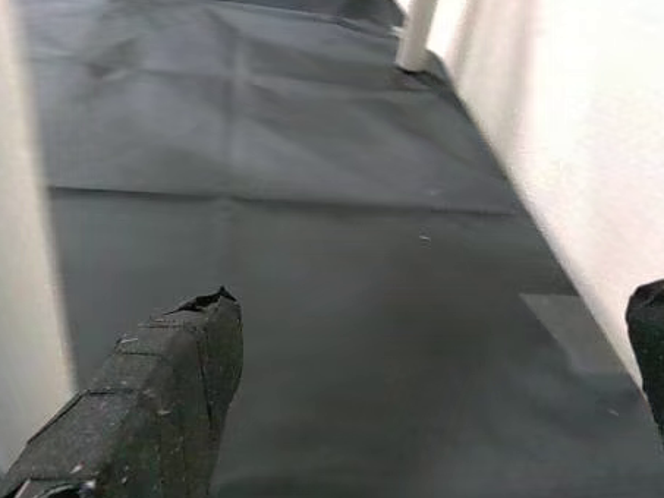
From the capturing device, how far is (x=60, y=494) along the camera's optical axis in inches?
2.35

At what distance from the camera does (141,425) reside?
0.07 meters

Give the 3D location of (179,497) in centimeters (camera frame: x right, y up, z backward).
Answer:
(-2.0, -3.3, -8.0)

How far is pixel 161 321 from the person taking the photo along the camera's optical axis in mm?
88

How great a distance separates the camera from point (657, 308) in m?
0.09

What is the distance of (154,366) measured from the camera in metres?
0.07

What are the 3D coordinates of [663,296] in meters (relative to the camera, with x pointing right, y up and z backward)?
(0.052, -0.007, -0.088)

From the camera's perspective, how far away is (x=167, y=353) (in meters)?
0.08

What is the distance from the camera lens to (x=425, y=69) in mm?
714

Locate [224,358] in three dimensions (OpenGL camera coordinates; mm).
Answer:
(-17, -18, -97)

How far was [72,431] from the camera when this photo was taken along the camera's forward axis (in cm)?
6.6

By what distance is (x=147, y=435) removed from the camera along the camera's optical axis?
0.229 ft
